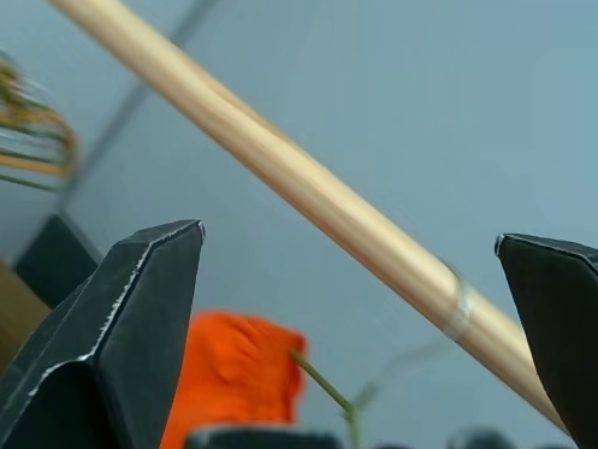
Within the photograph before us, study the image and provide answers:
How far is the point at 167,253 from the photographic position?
0.08 m

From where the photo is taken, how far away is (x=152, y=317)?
73 millimetres

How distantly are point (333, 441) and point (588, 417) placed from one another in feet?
0.15

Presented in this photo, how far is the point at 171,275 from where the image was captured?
8.3cm

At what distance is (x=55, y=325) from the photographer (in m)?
0.07

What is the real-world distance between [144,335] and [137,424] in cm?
1.2

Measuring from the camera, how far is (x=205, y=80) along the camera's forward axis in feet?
0.65

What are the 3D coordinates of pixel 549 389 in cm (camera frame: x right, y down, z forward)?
(4.6, 3.0, 8.5)

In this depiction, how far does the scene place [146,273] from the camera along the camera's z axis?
0.07m

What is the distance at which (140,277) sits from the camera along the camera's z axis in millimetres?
72

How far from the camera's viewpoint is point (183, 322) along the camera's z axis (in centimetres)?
9.2

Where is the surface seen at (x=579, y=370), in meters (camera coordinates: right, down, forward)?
(0.046, 0.024, 0.076)

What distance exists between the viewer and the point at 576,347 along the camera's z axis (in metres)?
0.08

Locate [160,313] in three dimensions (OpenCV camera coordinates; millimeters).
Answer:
(-22, 14, 77)
